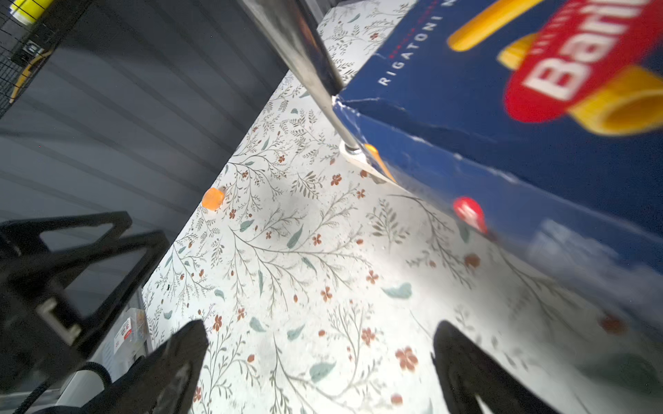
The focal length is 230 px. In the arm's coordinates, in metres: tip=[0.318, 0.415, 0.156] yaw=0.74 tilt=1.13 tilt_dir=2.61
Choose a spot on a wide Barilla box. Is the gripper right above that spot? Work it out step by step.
Wide Barilla box: at (465, 89)
Spot straight below the gripper: (405, 347)
Offset right in the picture ~ 0.082 m
Offset up in the picture ~ 0.093 m
Picture right, in the arm's axes = (cos(yaw), sin(yaw)) = (cos(0.74), sin(0.74)) = (0.738, 0.674)
Picture up, in the arm's axes = (-sin(yaw), cos(yaw)) = (-0.674, 0.738)
Move = offset right * picture right + offset up * picture up = 0.082 * (0.738, 0.674) + 0.093 * (-0.674, 0.738) = (-0.002, 0.124) m
Target = tip + move = (0.318, 0.415) + (-0.002, 0.124) = (0.316, 0.539) m
Length of the move = sqrt((-0.002)**2 + 0.124**2) = 0.124 m
Lined up (within 0.02 m)? 0.124 >= 0.02, so no
